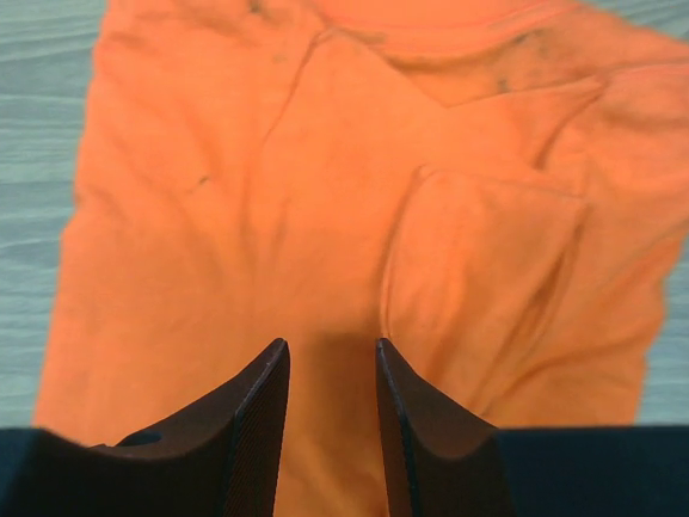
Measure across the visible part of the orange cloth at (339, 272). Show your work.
Real size: about 23.0 cm
Endpoints: (66, 229), (659, 323)
Size in pixels = sqrt((659 - 66)^2 + (323 - 229)^2) = 600 px
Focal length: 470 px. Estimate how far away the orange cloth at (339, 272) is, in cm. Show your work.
Depth = focal length * real size / size in pixels = 470 * 23.0 / 600 = 18.0 cm
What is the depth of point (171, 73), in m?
0.19
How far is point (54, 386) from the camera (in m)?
0.19
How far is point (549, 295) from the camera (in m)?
0.17
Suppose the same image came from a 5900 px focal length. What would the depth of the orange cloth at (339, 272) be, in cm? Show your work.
Depth = focal length * real size / size in pixels = 5900 * 23.0 / 600 = 226.2 cm
